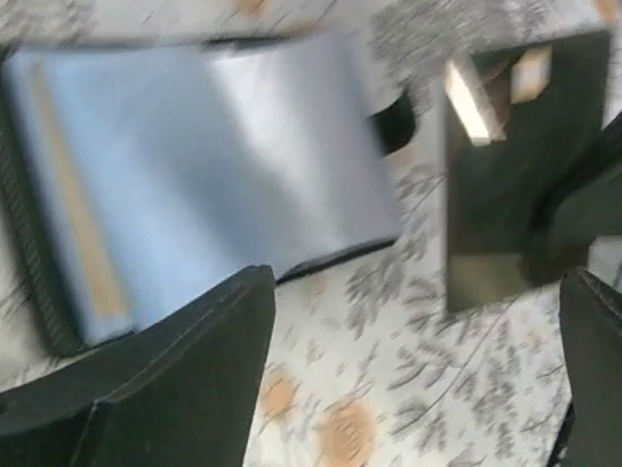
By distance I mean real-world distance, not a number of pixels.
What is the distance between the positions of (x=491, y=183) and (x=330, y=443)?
0.473 ft

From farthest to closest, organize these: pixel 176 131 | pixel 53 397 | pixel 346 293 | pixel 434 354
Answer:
pixel 434 354, pixel 346 293, pixel 176 131, pixel 53 397

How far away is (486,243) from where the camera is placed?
196 millimetres

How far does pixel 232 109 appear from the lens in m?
0.277

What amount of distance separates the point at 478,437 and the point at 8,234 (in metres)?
0.225

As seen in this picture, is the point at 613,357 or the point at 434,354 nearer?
the point at 613,357

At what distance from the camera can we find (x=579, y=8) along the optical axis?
1.619ft

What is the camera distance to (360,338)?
0.992 ft

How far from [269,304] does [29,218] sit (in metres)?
0.106

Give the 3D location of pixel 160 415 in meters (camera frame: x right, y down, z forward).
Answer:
(-0.019, 0.024, 0.096)

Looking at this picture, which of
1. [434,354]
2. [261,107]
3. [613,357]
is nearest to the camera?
[613,357]

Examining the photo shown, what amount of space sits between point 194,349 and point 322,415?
186 millimetres

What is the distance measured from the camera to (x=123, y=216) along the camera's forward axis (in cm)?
23.8

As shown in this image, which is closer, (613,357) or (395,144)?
(613,357)

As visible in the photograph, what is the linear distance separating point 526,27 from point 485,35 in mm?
51

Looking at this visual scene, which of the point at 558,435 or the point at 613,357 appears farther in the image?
the point at 558,435

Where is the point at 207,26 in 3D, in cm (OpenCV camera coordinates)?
(-4.2, -8.6, 29.0)

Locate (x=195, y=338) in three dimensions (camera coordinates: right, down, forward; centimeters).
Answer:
(-1.7, 1.6, 10.9)

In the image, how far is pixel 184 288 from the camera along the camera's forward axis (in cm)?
24.5

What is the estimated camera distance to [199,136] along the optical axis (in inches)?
10.34

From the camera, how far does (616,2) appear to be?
0.590m

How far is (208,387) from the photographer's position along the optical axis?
11.5cm

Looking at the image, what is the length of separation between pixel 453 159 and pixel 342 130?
0.367ft
